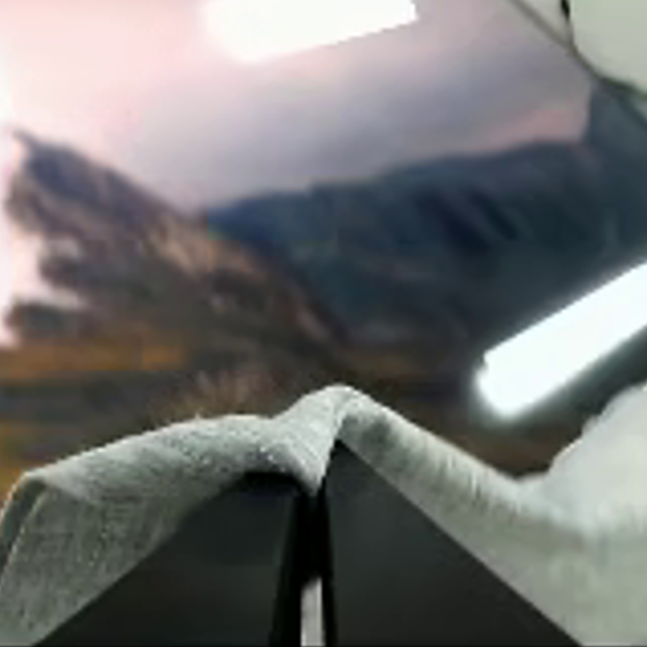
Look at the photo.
The spot at pixel 486,91 appears at a camera distance of 43.0 inches.
Of the spot at pixel 343,189 and the spot at pixel 30,433, the camera is closer to the spot at pixel 30,433.
Of the two, the spot at pixel 307,10 and the spot at pixel 526,376, the farther is the spot at pixel 307,10.
The distance between the lens and the spot at pixel 246,185 is 34.6 inches.
The distance from the camera to the spot at pixel 563,172 is 41.3 inches.
In the real scene, the spot at pixel 563,172 and the spot at pixel 526,376 are separated by 11.5 inches, point to point.
From the spot at pixel 30,433 to the spot at pixel 486,91 it is 26.1 inches.
